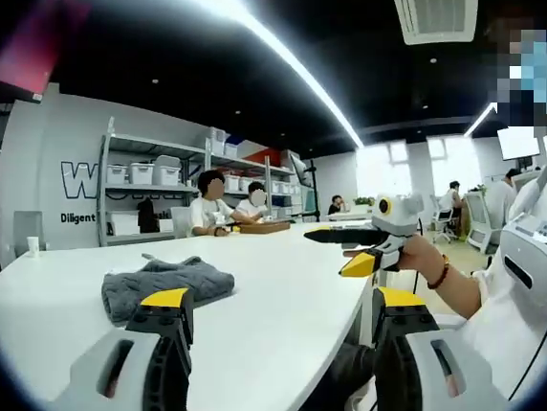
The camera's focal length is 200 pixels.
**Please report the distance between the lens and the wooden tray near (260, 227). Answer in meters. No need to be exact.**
About 1.42 m from the camera.

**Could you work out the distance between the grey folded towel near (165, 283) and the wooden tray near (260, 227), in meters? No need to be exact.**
Estimated: 1.14 m.

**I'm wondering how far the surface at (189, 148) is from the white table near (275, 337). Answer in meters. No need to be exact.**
Straight line: 2.77 m.

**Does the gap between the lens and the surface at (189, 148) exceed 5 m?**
No

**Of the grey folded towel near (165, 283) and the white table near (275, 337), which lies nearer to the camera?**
The white table is closer to the camera.

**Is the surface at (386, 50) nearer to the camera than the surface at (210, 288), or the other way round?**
I'd say the surface at (210, 288).

